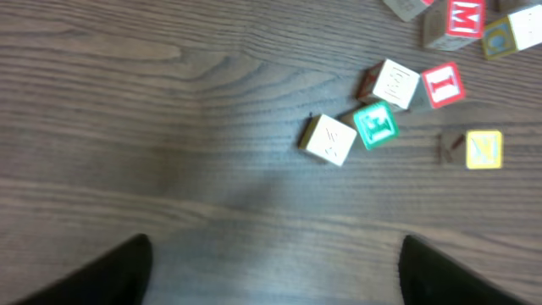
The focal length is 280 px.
In the camera's view, would moving the gripper a little to the right bring it sideways nearer to the yellow block at (484, 140)? Answer: Yes.
Suppose the yellow block at (484, 140) is centered in the frame; which way should the camera turn to center the green block at (375, 122) instead, right or left? Answer: Left.
Suppose the green block at (375, 122) is slid to the right in the camera's view while the gripper stays still. Relative to the gripper, is the green block at (375, 122) moving toward it or away from it? Answer: Away from it.
